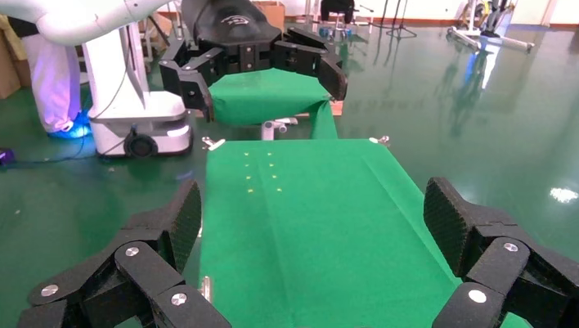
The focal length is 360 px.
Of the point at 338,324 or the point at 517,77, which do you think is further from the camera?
the point at 517,77

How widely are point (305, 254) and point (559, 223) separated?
151.4 centimetres

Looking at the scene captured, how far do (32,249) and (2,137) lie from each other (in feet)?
3.77

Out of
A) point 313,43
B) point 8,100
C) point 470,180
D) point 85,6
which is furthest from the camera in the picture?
point 8,100

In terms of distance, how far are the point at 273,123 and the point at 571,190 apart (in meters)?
1.59

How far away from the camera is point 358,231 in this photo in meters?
0.78

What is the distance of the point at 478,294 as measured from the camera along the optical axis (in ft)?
0.27

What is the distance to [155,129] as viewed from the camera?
1937mm

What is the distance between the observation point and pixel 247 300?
636 millimetres

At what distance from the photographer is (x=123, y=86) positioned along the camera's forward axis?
5.888 feet

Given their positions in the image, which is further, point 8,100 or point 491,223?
point 8,100

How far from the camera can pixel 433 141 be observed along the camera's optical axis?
226.9 centimetres

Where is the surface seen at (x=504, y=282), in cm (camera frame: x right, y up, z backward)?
(5.3, -2.9, -8.7)

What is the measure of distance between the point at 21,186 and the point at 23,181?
4.2cm

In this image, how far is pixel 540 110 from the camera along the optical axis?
2.66 meters

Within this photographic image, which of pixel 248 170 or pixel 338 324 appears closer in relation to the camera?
pixel 338 324

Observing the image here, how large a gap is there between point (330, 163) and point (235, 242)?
38.8cm

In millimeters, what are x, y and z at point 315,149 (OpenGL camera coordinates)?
(78, 45, -1087)

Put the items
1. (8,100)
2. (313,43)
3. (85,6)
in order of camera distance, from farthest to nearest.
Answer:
(8,100) → (85,6) → (313,43)

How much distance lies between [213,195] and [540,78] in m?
3.50

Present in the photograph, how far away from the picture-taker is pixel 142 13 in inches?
20.70

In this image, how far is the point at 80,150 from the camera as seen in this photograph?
1989 mm

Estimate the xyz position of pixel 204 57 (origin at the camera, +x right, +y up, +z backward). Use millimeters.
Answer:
(-68, 85, -286)
